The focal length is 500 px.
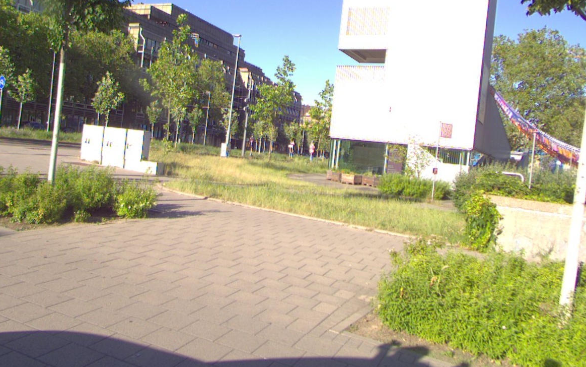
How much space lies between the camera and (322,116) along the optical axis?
46.1 meters

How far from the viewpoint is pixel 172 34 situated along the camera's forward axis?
2470 cm

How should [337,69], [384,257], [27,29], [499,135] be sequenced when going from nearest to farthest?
[384,257] → [337,69] → [499,135] → [27,29]

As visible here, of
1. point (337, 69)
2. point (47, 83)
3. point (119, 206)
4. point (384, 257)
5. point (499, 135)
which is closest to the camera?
point (384, 257)

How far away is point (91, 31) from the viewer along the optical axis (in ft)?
25.7

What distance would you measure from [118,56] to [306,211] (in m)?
74.8

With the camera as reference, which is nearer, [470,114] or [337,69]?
[470,114]

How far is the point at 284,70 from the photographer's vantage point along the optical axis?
36.3 m

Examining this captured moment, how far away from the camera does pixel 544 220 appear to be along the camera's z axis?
8.12 metres

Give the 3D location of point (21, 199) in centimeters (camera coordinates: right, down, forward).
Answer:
(-373, 22, 662)

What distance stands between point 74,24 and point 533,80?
68.7m

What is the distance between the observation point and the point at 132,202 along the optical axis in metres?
7.54

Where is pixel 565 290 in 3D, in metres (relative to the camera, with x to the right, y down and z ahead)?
(2.72, 1.02, 5.25)

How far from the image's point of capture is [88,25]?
766cm

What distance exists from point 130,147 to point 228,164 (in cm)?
1118

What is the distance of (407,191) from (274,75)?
55.6ft

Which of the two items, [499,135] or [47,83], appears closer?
[499,135]

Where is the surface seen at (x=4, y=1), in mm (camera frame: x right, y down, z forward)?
(-35997, -21716, 58595)

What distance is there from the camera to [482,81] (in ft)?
104

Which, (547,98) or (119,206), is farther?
(547,98)

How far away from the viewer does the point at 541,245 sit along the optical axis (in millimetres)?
8143

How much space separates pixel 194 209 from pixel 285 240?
2573 millimetres

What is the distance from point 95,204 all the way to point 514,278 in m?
5.79
